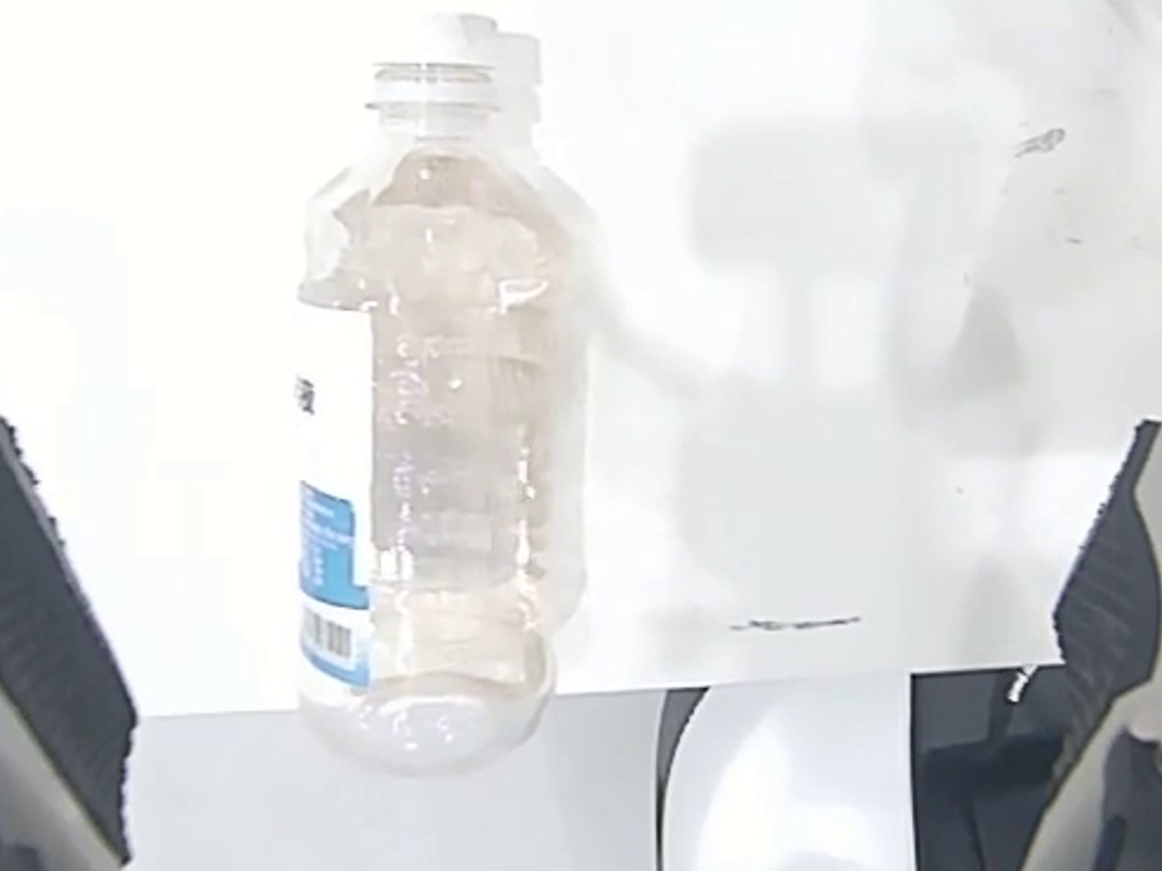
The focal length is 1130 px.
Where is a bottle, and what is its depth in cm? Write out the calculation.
Location: (445, 344)
Endpoints: (439, 17), (439, 770)
Size in the image = 770 - 17 = 753 px
True size ≈ 19.0 cm
Distance from the camera = focal length × true size / size in the image = 1130 × 19.0 / 753 = 28.5 cm
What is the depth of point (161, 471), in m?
0.323
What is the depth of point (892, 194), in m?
0.294
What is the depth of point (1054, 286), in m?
0.296
